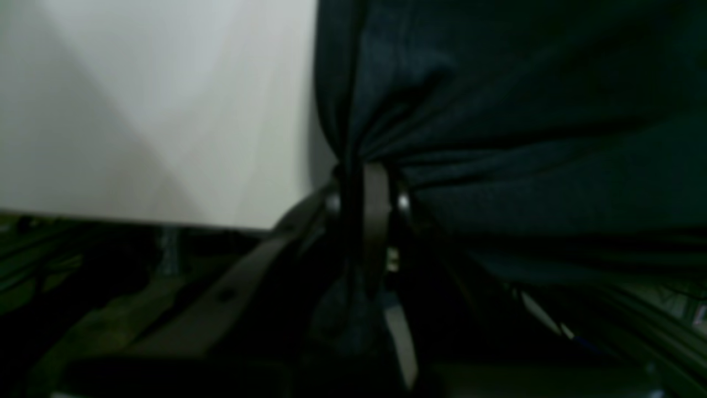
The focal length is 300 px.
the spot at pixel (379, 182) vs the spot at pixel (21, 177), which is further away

the spot at pixel (21, 177)

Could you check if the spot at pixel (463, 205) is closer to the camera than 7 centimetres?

no

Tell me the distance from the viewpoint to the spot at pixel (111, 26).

13.5 centimetres

